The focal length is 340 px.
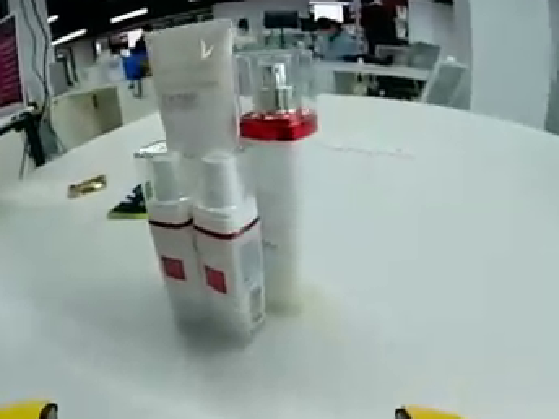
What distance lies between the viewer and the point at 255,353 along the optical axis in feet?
0.647

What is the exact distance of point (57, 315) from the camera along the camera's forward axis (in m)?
0.220

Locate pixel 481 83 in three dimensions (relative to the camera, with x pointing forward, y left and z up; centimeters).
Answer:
(230.4, -167.9, 104.5)

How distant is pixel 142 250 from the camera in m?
0.303

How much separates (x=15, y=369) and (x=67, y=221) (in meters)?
0.240

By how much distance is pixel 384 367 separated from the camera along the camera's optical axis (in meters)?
0.185

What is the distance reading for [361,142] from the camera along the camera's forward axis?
0.596 m

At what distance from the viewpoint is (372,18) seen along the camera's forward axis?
3.839 meters

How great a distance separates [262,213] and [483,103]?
9.542ft

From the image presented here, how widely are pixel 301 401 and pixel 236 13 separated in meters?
5.946

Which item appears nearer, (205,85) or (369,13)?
(205,85)

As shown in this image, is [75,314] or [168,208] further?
[75,314]

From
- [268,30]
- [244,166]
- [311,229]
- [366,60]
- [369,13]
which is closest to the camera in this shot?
[244,166]

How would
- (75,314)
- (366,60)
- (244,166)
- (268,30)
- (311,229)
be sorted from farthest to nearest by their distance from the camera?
(268,30) → (366,60) → (311,229) → (75,314) → (244,166)

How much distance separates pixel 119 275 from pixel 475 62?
2928 mm

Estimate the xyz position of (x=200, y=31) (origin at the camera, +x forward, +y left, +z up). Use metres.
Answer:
(0.174, 0.040, 0.103)

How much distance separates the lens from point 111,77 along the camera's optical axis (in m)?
2.943

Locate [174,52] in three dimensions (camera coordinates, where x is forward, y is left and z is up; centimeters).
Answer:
(18.3, 5.8, 9.6)

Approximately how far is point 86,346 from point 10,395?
0.224ft

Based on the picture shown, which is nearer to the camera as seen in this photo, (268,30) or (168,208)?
(168,208)

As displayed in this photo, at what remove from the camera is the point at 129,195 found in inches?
16.46

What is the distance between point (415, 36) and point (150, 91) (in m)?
4.598

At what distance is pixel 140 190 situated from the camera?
1.402 feet
